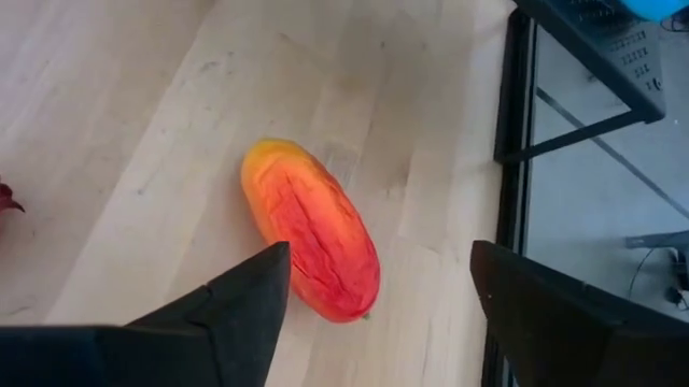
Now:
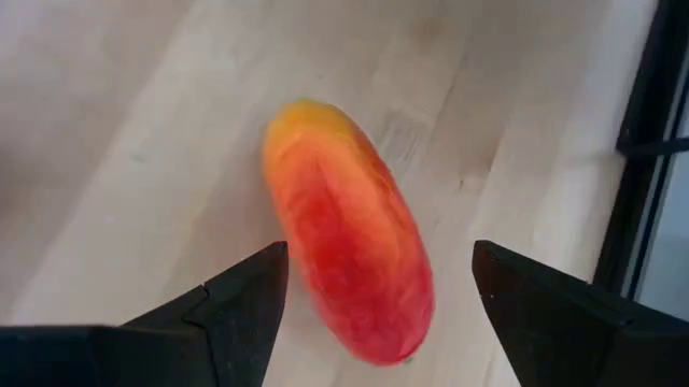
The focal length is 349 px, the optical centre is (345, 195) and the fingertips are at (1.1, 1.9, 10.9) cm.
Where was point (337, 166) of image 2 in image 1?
[302, 180]
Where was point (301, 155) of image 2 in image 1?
[276, 173]
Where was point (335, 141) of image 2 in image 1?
[298, 163]
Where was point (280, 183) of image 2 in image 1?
[262, 195]
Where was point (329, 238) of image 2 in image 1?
[301, 233]
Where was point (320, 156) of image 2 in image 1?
[290, 173]
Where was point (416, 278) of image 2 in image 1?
[364, 256]
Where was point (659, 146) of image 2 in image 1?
[520, 154]
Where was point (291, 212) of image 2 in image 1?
[272, 215]
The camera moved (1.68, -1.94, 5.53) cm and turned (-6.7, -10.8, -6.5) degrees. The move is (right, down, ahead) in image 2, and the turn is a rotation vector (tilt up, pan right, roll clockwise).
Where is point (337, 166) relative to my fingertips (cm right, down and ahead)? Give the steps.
Same point in image 1: (302, 180)
Lens distortion: small
Corrected for the turn = (302, 180) rotated by (6.7, 10.8, 6.5) degrees = (372, 138)
Shift in x = 372 - 337 = 35 px
Pixels from centre = 372 - 345 = 27 px
Depth = (focal length · move right - pixels from centre · move ahead) / shift = (349 · 1.68 - 27 · 5.53) / 35 = (586.32 - 149.31) / 35 = 437.01 / 35 = 12.5 cm
Right of the camera = (x - centre x) · depth / focal length = (337 - 345) · 12.5 / 349 = -0.3 cm
Down from the camera = (y - centre y) · depth / focal length = (166 - 195) · 12.5 / 349 = -1.0 cm
From the fingertips = (right, down, depth) - fingertips = (-0.3, -1.0, 12.5) - (1.1, 1.9, 10.9) = (-1.4, -2.9, 1.6) cm
If I closed now, would that point be between the fingertips? no
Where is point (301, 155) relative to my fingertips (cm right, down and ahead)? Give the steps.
Same point in image 1: (276, 173)
Lens distortion: small
Corrected for the turn = (276, 173) rotated by (6.7, 10.8, 6.5) degrees = (347, 128)
Shift in x = 347 - 301 = 46 px
Pixels from centre = 347 - 345 = 2 px
Depth = (focal length · move right - pixels from centre · move ahead) / shift = (349 · 1.68 - 2 · 5.53) / 46 = (586.32 - 11.06) / 46 = 575.26 / 46 = 12.5 cm
Right of the camera = (x - centre x) · depth / focal length = (301 - 345) · 12.5 / 349 = -1.6 cm
Down from the camera = (y - centre y) · depth / focal length = (155 - 195) · 12.5 / 349 = -1.4 cm
From the fingertips = (right, down, depth) - fingertips = (-1.6, -1.4, 12.5) - (1.1, 1.9, 10.9) = (-2.7, -3.3, 1.6) cm
If I closed now, would that point be between the fingertips? no
